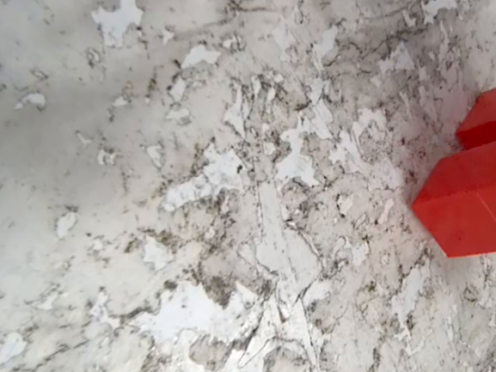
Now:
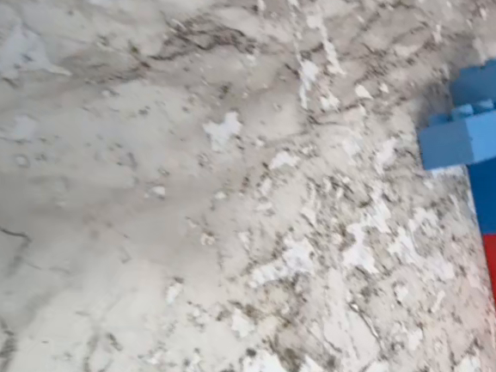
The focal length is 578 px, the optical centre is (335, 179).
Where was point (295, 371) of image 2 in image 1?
[224, 301]
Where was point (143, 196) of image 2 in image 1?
[15, 106]
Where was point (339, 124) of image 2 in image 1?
[268, 10]
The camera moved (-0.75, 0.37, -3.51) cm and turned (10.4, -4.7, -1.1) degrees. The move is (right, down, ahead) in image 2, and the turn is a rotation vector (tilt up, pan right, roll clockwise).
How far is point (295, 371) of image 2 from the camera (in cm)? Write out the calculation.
Match in image 1: (224, 301)
Lens distortion: small, but non-square pixels can throw off triangulation
Depth ≈ 23.1 cm
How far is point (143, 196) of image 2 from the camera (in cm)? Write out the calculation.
Match in image 1: (15, 106)
Lens distortion: small
With the camera's turn undone = (15, 106) rotated by (-10.4, 4.7, 1.1) degrees = (77, 207)
Disparity in x = 77 - 143 = -66 px
Pixels from centre = 77 - 335 = -258 px
Depth = (focal length × move right - pixels from centre × move ahead) / disparity = (578 × (-0.75) - (-258) × (-3.51)) / (-66) = (-433.5 - 905.58) / (-66) = -1339.08 / (-66) = 20.3 cm
